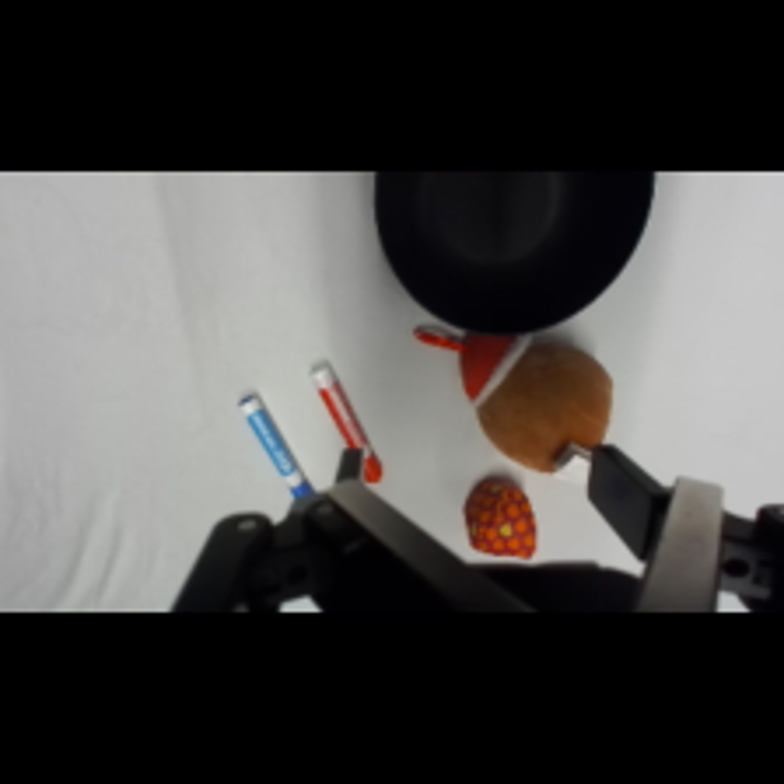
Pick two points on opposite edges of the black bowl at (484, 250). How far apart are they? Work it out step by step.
Real size ≈ 16.4 cm
Opposite edges: (386, 253), (631, 253)
Apparent size = 631 - 386 = 245 px
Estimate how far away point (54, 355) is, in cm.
37.6
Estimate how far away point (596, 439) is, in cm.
30.9
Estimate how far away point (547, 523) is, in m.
0.43
